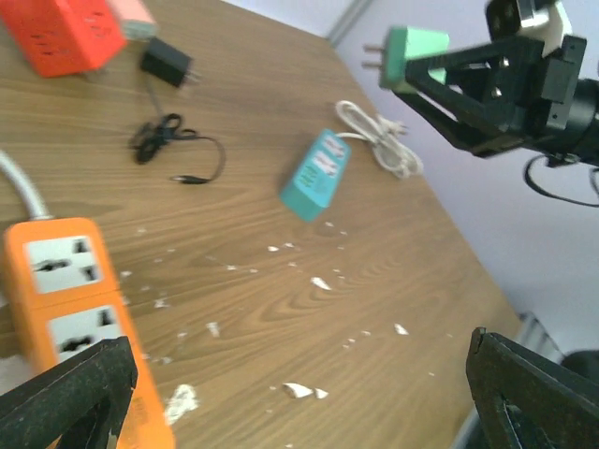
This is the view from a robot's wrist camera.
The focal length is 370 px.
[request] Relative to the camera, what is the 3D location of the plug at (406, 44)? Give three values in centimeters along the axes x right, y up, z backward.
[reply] (8.0, 13.6, -26.9)
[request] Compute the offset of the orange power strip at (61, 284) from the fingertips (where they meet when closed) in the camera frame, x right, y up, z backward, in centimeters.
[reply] (-13.8, 0.1, -11.6)
